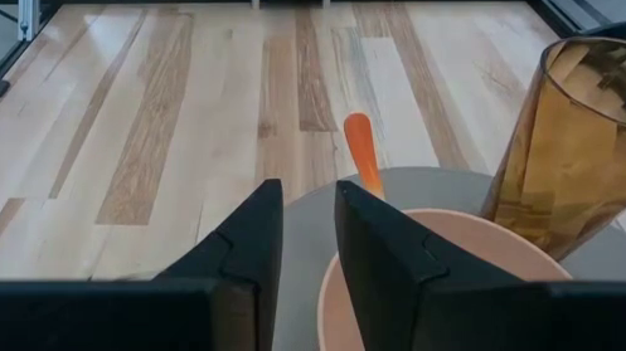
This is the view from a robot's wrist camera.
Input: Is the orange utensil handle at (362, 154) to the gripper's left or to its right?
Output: Pretty sure it's right.
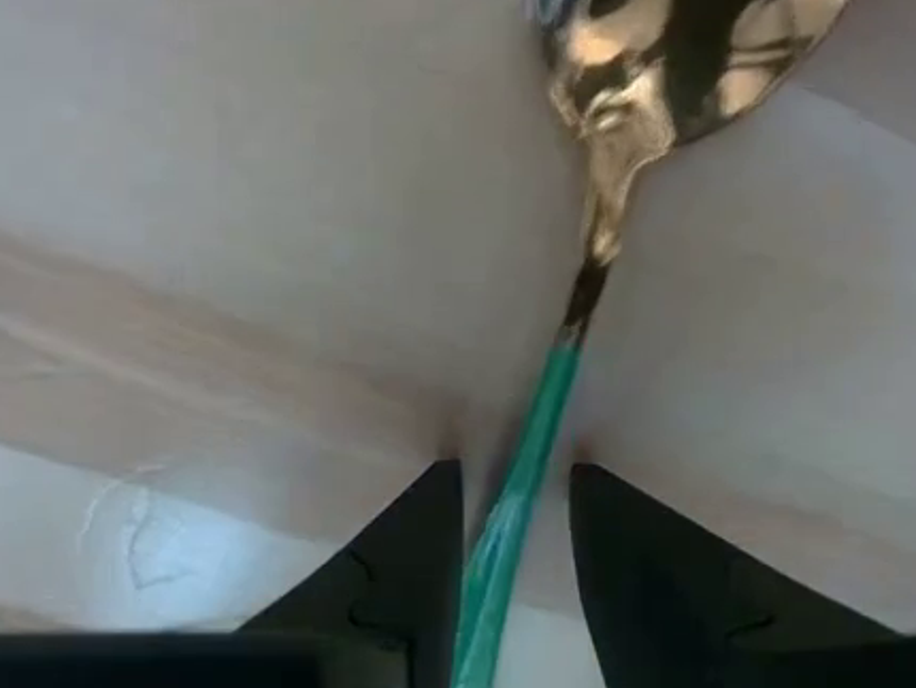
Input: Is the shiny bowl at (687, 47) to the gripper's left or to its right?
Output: Pretty sure it's right.
